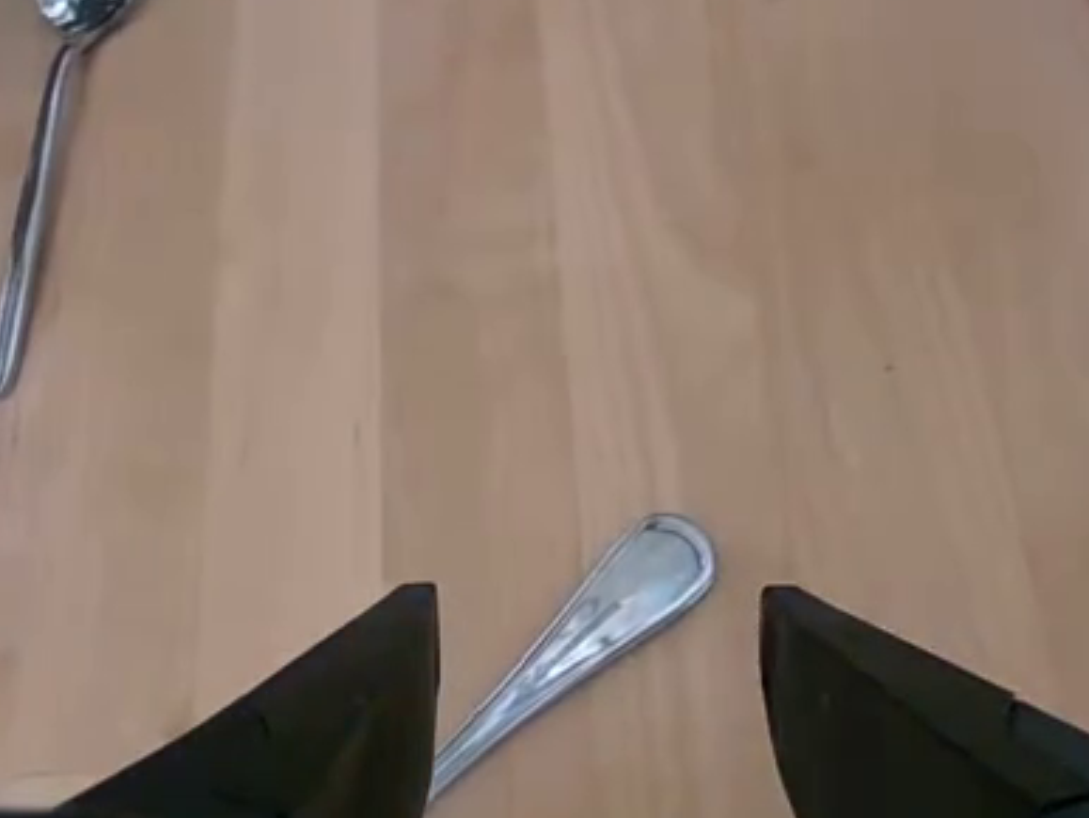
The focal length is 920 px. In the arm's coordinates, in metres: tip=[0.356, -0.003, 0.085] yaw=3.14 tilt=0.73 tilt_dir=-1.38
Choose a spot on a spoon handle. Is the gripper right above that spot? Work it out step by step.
Spoon handle: at (593, 619)
Where the gripper would land: (656, 708)
Error right in the image ≈ -0.013 m
Error up in the image ≈ 0.019 m
Image right, in the arm's axes = (cos(yaw), sin(yaw)) = (cos(3.14), sin(3.14)) = (-1.000, 0.002)
Image up, in the arm's axes = (-sin(yaw), cos(yaw)) = (-0.002, -1.000)
Move = error right · image right + error up · image up = -0.013 · (-1.000, 0.002) + 0.019 · (-0.002, -1.000) = (0.013, -0.019) m
Goal = tip + move = (0.356, -0.003) + (0.013, -0.019) = (0.369, -0.022) m
Distance to move = √(0.013² + (-0.019)²) = 0.023 m
Lined up (within 0.02 m)? 0.023 ≥ 0.02, so no
